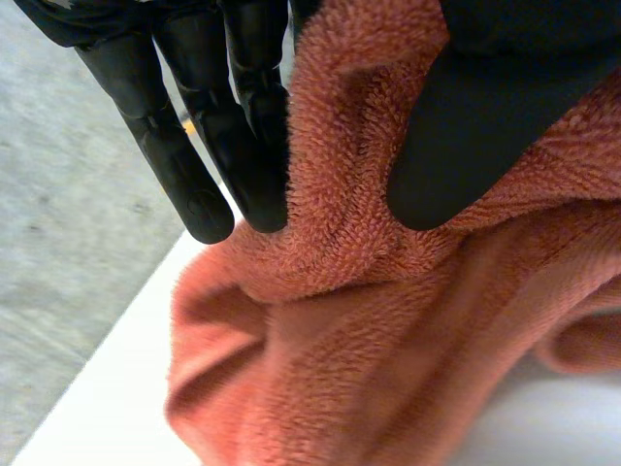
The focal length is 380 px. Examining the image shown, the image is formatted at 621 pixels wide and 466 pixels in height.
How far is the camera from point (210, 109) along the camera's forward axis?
0.128m

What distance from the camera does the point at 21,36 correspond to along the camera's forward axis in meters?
0.509

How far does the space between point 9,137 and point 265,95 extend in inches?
19.60

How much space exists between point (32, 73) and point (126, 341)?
0.384m

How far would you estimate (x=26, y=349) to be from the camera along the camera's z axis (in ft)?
1.433

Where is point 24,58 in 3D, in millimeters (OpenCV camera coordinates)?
(-383, -238, 505)

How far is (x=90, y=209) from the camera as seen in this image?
0.519 m

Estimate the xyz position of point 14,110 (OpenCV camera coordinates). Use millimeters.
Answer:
(-380, -161, 483)

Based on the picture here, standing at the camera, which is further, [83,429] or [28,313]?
[28,313]

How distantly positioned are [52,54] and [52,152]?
14.8 centimetres

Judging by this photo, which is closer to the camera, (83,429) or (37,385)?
(83,429)

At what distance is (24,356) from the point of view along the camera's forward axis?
0.434m

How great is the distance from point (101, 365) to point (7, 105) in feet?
1.146

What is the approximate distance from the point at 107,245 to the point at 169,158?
46.6cm

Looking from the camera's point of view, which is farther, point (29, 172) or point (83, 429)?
point (29, 172)

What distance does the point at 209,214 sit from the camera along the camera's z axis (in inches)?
4.84

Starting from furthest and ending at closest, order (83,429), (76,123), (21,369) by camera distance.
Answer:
(76,123), (21,369), (83,429)

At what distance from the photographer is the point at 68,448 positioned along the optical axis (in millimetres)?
335

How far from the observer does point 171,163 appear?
123 millimetres

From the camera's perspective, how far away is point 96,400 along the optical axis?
0.369 m

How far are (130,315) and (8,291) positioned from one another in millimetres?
134

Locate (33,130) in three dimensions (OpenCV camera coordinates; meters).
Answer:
(-0.363, -0.138, 0.492)

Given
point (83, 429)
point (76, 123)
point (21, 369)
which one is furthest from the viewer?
point (76, 123)
